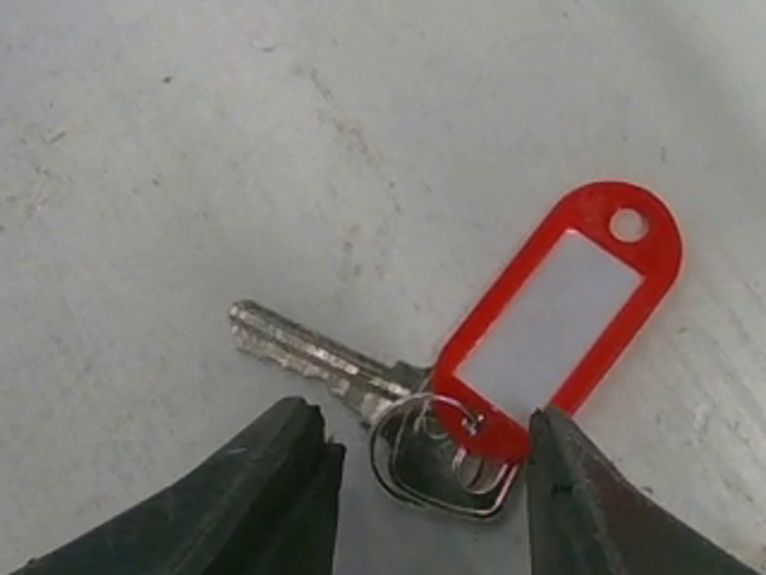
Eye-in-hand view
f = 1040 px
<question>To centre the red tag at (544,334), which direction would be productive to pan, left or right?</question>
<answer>right</answer>
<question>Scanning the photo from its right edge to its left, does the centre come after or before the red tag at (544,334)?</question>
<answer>after</answer>
